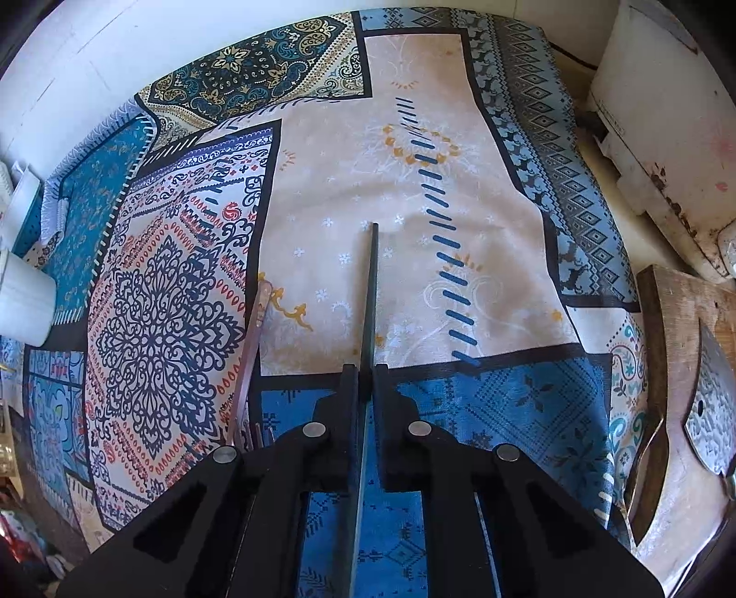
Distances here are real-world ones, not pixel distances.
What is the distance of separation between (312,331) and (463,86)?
0.234 metres

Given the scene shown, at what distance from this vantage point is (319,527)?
4.16 inches

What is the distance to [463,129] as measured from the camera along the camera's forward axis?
0.565 ft

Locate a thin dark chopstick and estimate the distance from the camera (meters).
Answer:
(371, 285), 0.137 meters

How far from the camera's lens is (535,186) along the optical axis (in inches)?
6.00

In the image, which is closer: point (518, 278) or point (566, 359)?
point (566, 359)

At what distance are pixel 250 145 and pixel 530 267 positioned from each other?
21.2cm

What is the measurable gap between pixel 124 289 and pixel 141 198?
92 mm

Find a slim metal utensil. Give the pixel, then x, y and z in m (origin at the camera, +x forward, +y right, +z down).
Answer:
[252, 349], at (0.134, -0.054, 0.023)

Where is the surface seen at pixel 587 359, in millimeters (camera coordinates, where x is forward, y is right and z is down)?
(103, 110, 27)

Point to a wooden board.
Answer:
[676, 322]

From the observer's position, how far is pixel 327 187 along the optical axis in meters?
0.161

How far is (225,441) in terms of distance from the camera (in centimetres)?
12.3

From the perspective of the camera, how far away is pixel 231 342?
13.6 cm

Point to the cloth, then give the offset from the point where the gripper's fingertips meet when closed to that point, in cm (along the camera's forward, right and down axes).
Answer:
[321, 207], offset (2.6, -2.3, -9.2)

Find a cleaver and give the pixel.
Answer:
(713,413)

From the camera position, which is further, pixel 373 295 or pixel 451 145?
pixel 451 145

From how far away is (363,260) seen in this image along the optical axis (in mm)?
143

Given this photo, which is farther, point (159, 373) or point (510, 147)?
point (510, 147)

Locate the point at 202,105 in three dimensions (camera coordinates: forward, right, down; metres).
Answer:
(0.210, -0.166, -0.210)

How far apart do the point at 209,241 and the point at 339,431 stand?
0.470 feet

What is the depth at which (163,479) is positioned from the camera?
0.381 feet
